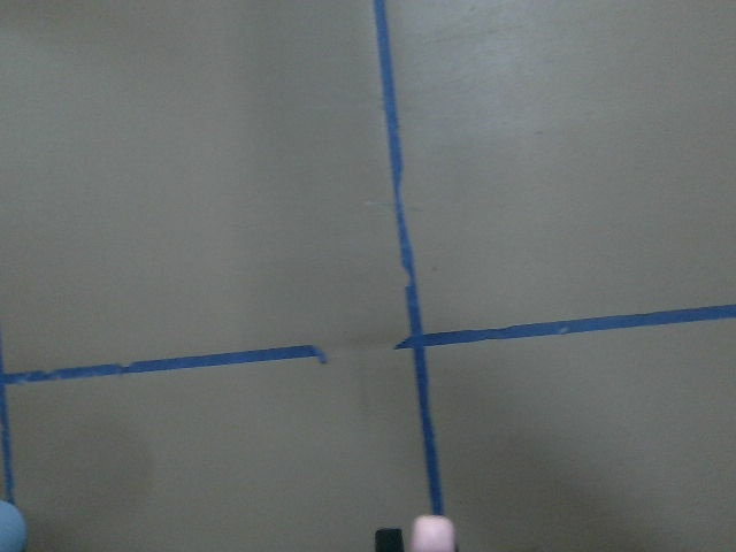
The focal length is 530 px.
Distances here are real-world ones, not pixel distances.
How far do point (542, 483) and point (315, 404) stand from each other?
190mm

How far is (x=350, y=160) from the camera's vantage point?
0.45m

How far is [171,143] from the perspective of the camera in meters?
0.47

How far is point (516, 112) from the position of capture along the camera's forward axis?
42.5 centimetres

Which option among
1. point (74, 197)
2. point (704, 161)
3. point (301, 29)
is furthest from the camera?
point (74, 197)

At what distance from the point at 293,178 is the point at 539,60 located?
0.22 m

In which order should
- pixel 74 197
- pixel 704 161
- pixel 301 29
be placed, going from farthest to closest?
pixel 74 197, pixel 301 29, pixel 704 161

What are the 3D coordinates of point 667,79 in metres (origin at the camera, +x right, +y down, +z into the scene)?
(0.229, -0.149, 0.407)

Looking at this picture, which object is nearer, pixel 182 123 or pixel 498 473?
pixel 498 473

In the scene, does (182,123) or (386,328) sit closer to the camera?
(386,328)

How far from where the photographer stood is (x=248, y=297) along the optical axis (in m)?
0.46

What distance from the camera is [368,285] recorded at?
442mm

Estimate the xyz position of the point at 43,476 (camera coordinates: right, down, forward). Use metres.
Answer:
(-0.299, 0.186, 0.486)

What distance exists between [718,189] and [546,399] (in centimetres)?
20.5

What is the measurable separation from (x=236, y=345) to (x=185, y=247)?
3.84 inches

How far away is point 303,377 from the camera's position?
44.8 centimetres

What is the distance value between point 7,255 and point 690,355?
595mm

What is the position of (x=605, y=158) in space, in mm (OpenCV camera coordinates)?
(183, -90, 413)

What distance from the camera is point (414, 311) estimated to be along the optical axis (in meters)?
0.43

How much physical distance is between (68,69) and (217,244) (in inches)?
8.77

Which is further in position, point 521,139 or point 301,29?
point 301,29

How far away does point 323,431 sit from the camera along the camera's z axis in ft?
1.46

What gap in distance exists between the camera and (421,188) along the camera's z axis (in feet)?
1.43
